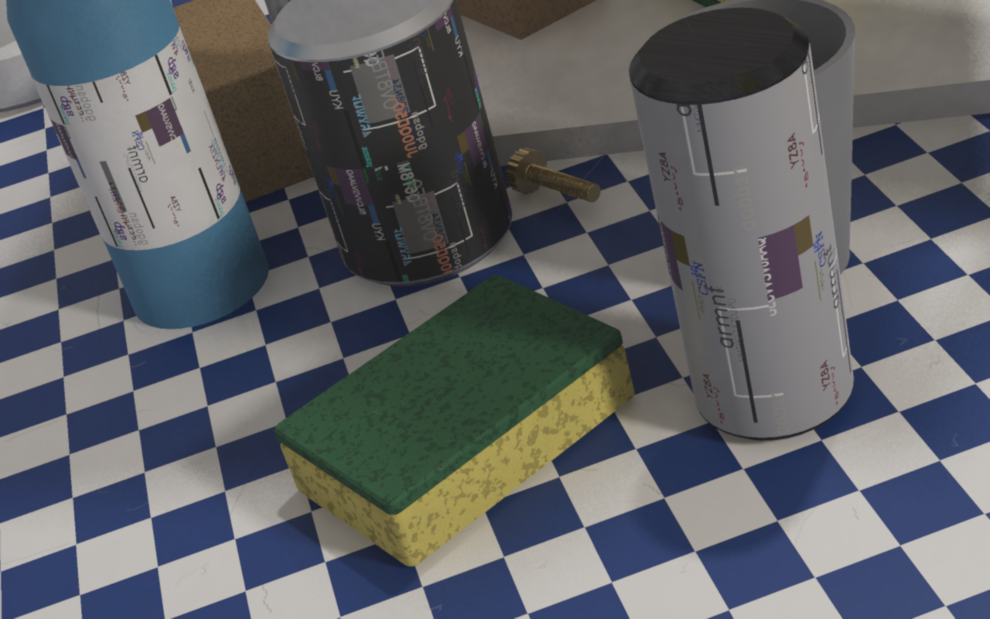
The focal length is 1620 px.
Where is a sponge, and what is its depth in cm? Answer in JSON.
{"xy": [455, 415], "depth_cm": 53.0}
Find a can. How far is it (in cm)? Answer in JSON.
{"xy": [745, 219], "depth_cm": 47.6}
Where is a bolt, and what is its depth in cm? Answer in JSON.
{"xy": [537, 174], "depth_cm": 68.1}
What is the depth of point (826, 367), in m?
0.52
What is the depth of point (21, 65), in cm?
87.6
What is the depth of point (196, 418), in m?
0.61
